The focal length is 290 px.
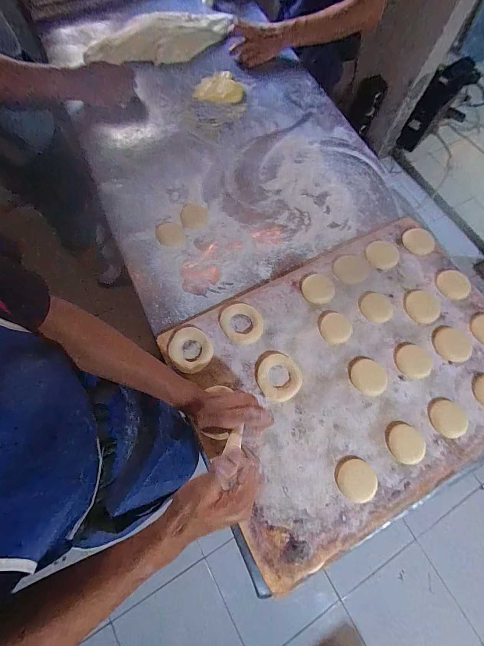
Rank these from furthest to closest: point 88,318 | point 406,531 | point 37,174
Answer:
point 406,531 → point 37,174 → point 88,318

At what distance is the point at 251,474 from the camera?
335 mm

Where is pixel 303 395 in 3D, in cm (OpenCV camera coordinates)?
(10.6, 12.5, 49.5)

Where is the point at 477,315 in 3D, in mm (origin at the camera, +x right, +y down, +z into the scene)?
(457, -14, 560)

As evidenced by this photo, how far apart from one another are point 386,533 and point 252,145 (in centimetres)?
153.7

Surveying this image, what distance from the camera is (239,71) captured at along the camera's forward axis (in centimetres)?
83.4

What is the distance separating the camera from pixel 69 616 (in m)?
0.274

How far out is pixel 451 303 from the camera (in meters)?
0.569

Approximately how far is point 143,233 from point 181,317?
0.215 metres

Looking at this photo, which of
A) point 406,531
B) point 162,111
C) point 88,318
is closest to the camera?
point 88,318

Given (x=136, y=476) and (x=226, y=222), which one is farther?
(x=226, y=222)

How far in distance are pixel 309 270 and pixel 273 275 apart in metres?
0.073

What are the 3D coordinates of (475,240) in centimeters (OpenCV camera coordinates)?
(141.7, -49.9, 175.2)

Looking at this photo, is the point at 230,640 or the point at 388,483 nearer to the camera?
the point at 388,483

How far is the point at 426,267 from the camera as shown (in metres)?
0.592

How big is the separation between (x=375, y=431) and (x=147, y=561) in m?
0.375

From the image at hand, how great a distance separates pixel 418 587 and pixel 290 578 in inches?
46.55

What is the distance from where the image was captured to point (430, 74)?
5.113 ft

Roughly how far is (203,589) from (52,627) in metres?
1.153

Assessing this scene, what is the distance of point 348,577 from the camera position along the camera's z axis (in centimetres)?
117.3

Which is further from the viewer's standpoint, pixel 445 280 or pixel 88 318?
pixel 445 280

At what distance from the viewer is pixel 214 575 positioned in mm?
1146

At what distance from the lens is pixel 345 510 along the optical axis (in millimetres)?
436
